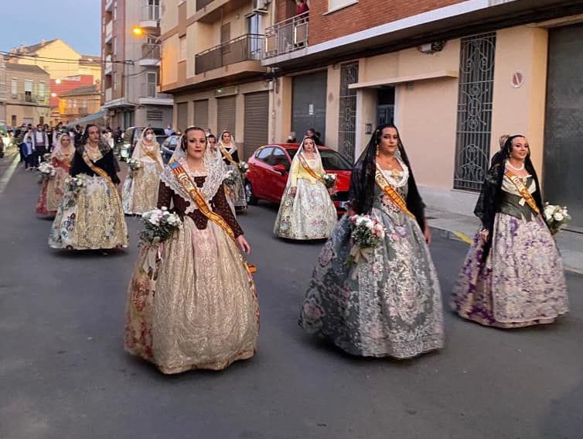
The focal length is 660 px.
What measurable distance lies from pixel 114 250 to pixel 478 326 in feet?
18.8

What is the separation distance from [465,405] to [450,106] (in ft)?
36.2

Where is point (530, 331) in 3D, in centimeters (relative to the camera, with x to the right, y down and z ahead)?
(216, 102, 603)

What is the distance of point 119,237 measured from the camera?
31.0 ft

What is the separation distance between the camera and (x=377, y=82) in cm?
1669

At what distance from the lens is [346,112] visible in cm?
1901

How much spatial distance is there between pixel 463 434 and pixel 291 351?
5.86 feet

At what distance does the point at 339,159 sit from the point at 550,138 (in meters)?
4.28

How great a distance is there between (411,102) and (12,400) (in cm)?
1300

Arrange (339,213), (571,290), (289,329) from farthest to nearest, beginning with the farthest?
(339,213)
(571,290)
(289,329)

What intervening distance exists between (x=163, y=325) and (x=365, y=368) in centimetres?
153

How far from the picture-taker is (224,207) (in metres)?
5.07

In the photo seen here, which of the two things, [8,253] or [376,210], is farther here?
[8,253]

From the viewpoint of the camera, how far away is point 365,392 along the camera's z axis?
14.8 feet

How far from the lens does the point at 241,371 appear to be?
4.89 meters

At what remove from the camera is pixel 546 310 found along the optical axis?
611cm

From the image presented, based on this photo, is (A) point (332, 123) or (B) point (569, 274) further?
(A) point (332, 123)

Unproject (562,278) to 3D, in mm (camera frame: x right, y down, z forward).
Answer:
(2535, 550, 6222)

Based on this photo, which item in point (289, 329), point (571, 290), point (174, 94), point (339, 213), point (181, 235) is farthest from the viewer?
point (174, 94)

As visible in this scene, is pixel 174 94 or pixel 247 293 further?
pixel 174 94

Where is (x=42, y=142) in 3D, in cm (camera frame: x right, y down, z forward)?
(-1027, -318, 2736)

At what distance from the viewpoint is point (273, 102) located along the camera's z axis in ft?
77.6

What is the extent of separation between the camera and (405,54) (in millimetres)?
15889
